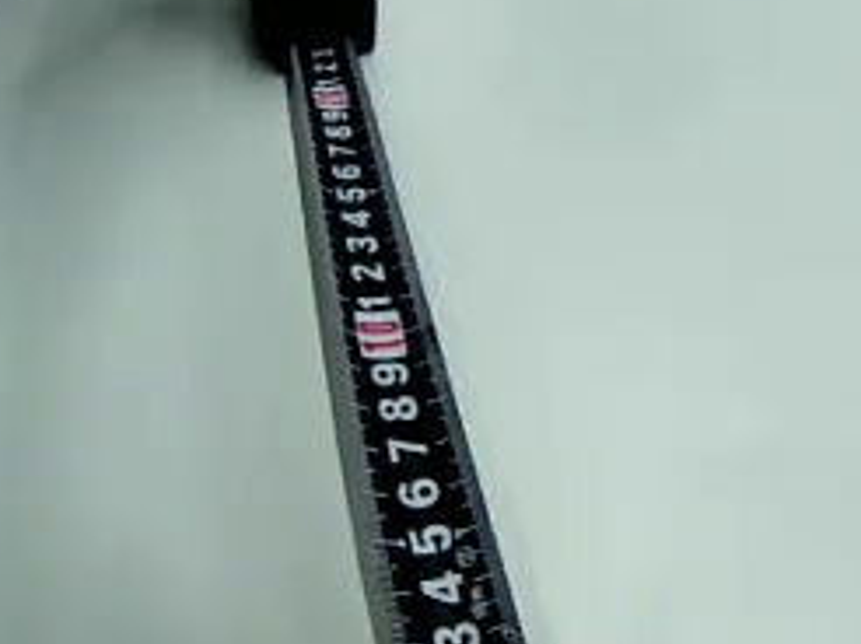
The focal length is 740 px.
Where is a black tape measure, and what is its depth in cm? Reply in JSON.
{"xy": [442, 610], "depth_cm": 12.8}
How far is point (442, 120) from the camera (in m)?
0.222
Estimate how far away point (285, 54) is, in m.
0.236
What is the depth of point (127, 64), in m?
0.262
